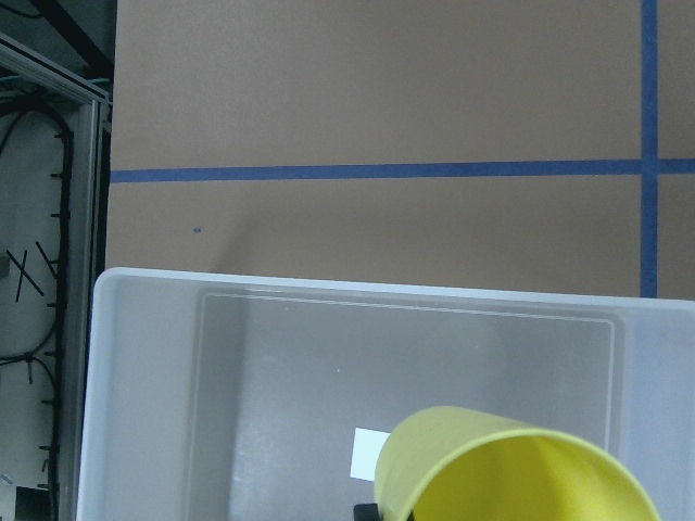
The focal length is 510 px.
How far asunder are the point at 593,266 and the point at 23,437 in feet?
4.505

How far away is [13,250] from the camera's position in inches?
49.31

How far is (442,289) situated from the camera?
0.249 meters

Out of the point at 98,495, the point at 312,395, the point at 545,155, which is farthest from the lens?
the point at 312,395

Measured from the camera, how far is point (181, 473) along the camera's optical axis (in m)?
0.377

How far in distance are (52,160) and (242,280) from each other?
3.972ft

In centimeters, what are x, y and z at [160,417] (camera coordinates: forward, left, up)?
(35.6, 13.2, -10.8)

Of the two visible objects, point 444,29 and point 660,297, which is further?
point 444,29

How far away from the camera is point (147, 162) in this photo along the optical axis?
397 millimetres

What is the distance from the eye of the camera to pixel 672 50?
327mm

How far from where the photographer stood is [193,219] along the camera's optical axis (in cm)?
38.7

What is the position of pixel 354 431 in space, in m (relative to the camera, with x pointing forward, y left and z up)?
(0.354, -0.005, -0.118)

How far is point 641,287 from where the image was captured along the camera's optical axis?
1.065ft

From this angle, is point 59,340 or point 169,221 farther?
point 59,340

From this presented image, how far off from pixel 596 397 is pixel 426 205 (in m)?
0.167

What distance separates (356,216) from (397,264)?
4.6 cm

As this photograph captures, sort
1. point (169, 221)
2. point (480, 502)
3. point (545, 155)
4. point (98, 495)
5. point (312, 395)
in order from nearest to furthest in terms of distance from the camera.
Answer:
point (480, 502)
point (98, 495)
point (545, 155)
point (312, 395)
point (169, 221)

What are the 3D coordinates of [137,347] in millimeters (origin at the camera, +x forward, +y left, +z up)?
(323, 135, -54)

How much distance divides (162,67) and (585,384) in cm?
38.7

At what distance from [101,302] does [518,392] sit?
10.42 inches

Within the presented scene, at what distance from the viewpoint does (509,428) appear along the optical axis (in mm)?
208

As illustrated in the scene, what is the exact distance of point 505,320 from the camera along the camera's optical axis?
0.338 metres

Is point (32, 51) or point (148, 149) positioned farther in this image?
point (32, 51)
